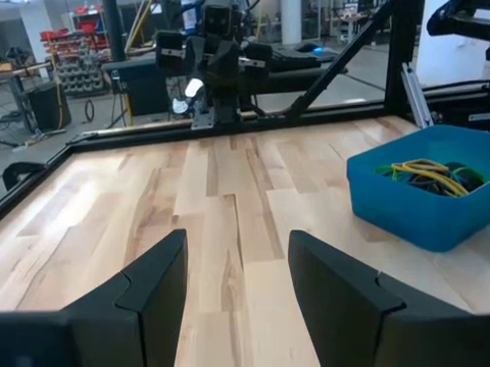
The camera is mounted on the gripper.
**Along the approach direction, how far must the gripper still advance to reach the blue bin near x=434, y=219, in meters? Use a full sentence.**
Ignoring sideways offset, the blue bin near x=434, y=219 is ahead of the fingertips along the gripper's pointing direction by 0.141m.

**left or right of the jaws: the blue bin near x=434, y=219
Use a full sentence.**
Relative to my fingers, the blue bin near x=434, y=219 is on my right.

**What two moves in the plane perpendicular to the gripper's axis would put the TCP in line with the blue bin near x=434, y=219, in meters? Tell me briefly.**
It's 0.169m right and 0.059m down.

